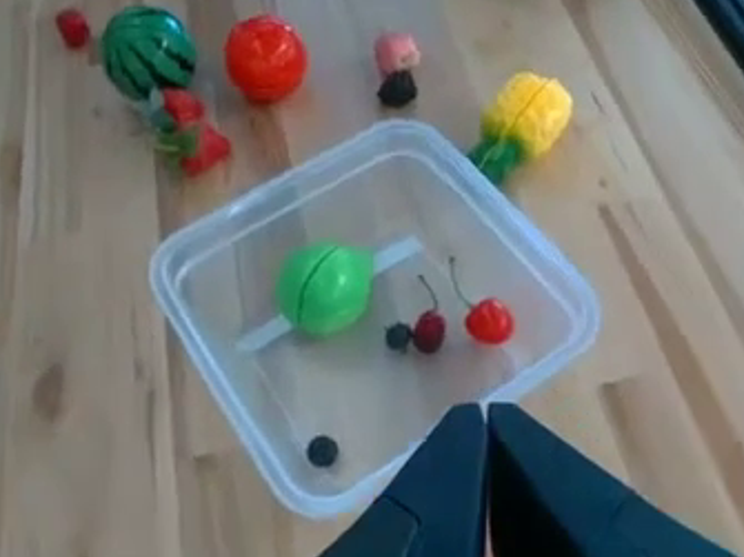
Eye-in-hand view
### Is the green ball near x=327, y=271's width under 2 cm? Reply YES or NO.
NO

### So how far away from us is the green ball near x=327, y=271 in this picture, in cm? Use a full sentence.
The image puts the green ball near x=327, y=271 at a depth of 37.6 cm.

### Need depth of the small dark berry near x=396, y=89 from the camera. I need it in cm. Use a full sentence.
The z-distance from the camera to the small dark berry near x=396, y=89 is 48.5 cm.

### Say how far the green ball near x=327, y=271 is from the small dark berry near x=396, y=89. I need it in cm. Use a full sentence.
distance from the green ball near x=327, y=271 to the small dark berry near x=396, y=89 is roughly 17.3 cm

